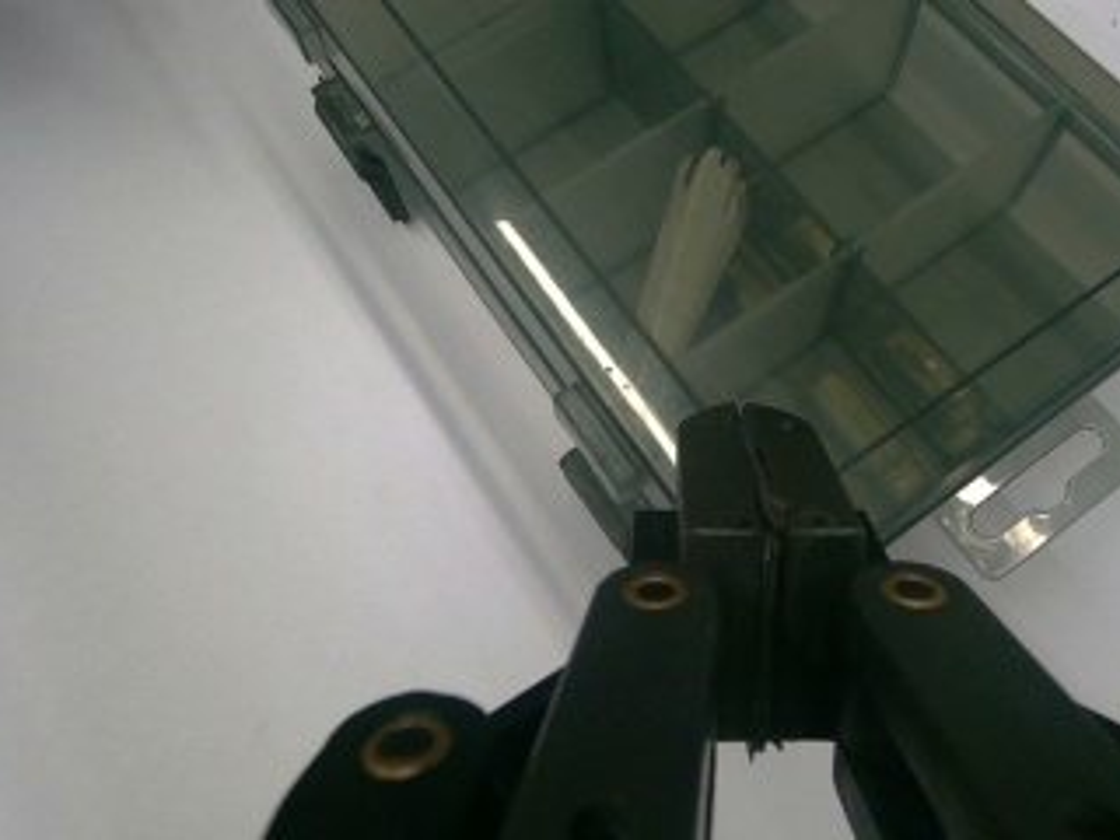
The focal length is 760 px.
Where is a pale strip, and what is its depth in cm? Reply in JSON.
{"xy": [687, 250], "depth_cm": 17.4}
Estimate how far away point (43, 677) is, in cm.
17.7
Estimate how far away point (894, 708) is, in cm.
6.2
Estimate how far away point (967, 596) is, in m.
0.070
